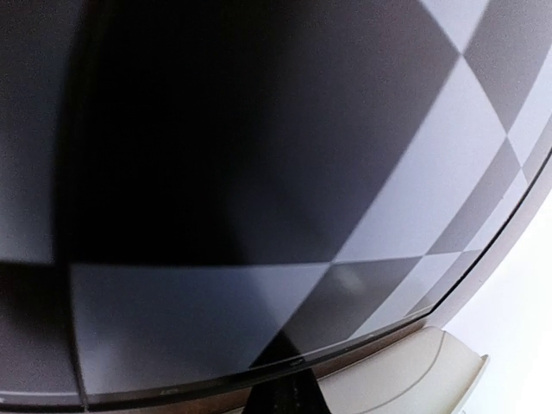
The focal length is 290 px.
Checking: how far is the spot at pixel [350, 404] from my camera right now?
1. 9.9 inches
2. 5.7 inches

2. 5.7 inches

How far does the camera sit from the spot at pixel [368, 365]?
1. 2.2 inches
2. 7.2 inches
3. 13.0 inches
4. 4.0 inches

2. 7.2 inches

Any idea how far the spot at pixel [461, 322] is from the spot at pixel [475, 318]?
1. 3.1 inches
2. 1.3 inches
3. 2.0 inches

2. 1.3 inches

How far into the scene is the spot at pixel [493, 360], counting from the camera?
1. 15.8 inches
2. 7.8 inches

1. 15.8 inches

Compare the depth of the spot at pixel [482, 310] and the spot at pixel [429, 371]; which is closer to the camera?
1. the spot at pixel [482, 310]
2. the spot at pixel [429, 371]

2. the spot at pixel [429, 371]

